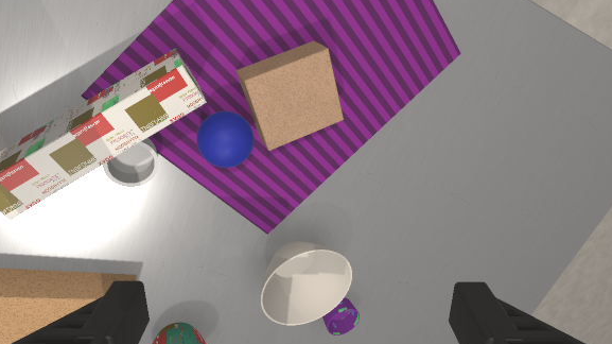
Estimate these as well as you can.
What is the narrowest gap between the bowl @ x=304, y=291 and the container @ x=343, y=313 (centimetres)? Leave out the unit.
6.4
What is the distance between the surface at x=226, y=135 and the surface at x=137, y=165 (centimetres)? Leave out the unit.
10.7
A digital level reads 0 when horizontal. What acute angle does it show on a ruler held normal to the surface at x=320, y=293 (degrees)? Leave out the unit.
28
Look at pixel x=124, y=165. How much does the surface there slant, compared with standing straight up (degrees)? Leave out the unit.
89
